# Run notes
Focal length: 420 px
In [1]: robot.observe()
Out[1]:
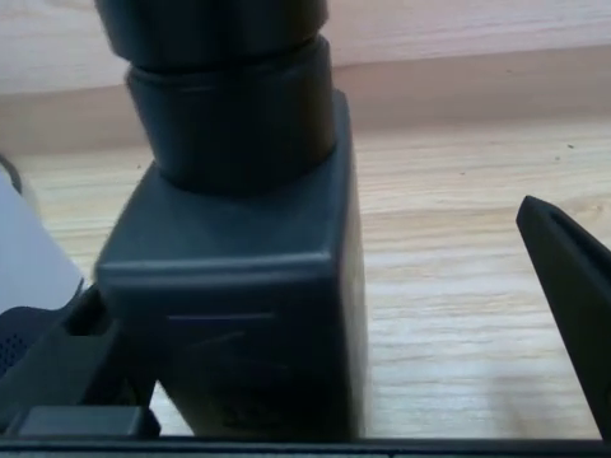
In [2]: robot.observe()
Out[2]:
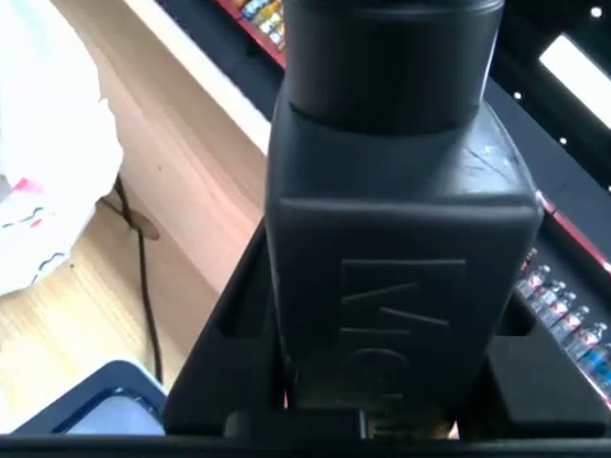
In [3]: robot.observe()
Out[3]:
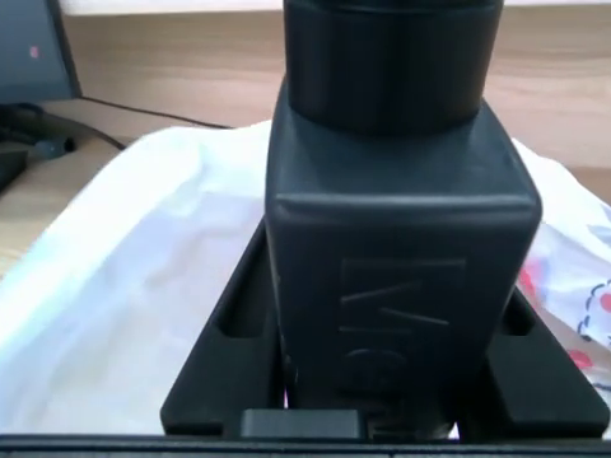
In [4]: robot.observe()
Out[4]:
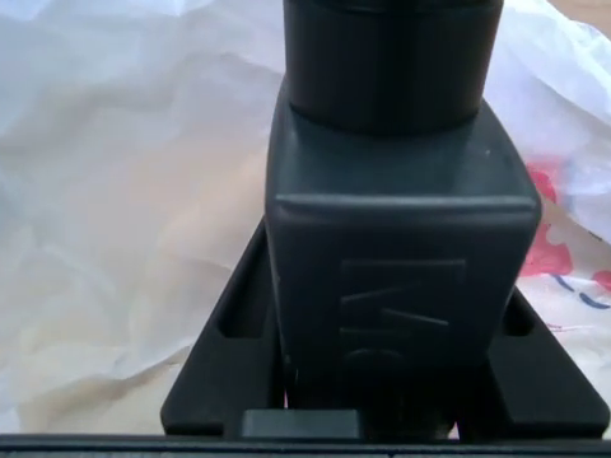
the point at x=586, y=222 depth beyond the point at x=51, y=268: 4 centimetres.
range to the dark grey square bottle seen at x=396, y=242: 5 centimetres.
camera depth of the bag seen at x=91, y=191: 14 centimetres.
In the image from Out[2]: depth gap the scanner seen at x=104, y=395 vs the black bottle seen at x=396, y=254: 11 centimetres.
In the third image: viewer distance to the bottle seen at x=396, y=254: 5 centimetres.
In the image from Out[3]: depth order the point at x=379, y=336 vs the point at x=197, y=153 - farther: The point at x=197, y=153.
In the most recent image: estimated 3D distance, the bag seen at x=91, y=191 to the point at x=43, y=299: 4 centimetres.
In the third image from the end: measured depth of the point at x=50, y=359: 25 centimetres.
